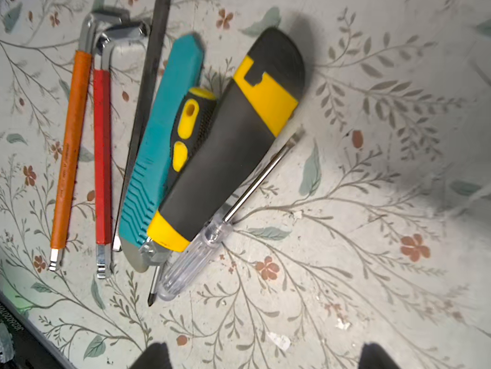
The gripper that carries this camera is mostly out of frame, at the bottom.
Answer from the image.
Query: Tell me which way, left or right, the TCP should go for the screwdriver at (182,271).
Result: left
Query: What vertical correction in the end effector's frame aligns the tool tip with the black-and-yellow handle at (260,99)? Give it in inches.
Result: up by 1.9 in
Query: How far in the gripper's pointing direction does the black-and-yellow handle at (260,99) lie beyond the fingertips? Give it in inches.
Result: 4.4 in
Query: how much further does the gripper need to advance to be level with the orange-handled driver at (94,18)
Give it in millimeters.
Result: 206 mm
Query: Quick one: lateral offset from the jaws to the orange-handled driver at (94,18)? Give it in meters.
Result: left by 0.125 m
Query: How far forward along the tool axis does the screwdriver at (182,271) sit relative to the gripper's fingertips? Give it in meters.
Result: 0.106 m
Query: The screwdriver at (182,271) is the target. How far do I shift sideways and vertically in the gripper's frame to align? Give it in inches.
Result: left by 2.1 in and down by 2.4 in
